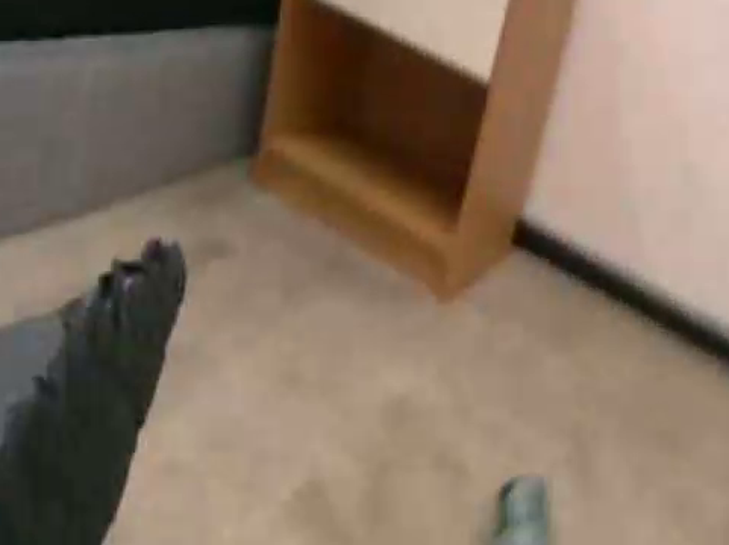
So which is further, point column 603, row 444 or point column 470, row 297? point column 470, row 297
So which is further, point column 194, row 400 or point column 581, row 177? point column 581, row 177
How far from the camera would you say point column 611, row 350 is? Give it in m. 1.192 m
how far away is point column 681, row 262 from the camera in this shot
Give it in m. 1.280 m
I need to know if point column 591, row 365 is closer than 2 m to the camera. (Y/N) Y
Point column 470, row 297 is how far from point column 194, row 400? Give it in m. 0.530 m
